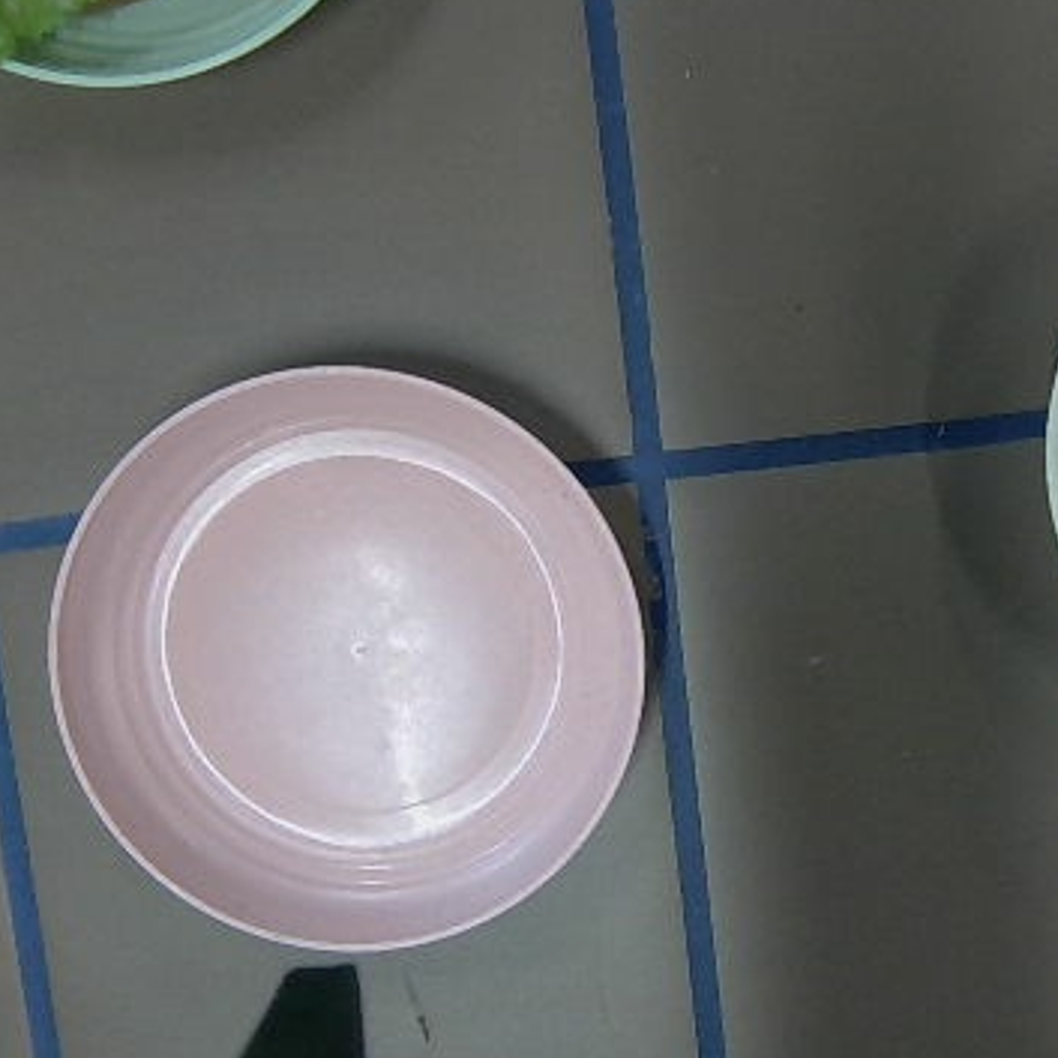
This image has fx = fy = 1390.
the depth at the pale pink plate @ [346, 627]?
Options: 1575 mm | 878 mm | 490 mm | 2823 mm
490 mm
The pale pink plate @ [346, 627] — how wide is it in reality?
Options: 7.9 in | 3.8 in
7.9 in
